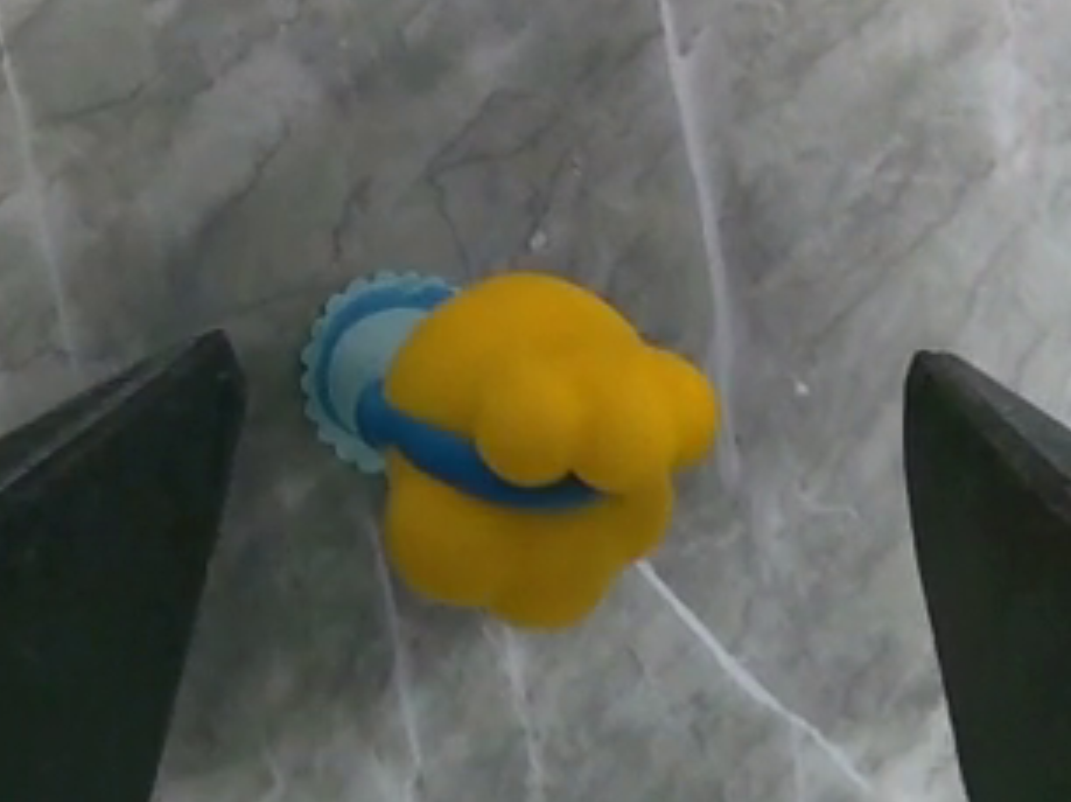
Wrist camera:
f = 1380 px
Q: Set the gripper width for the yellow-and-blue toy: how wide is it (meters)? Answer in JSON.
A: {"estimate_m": 0.03}
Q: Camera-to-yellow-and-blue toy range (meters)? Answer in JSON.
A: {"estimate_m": 0.12}
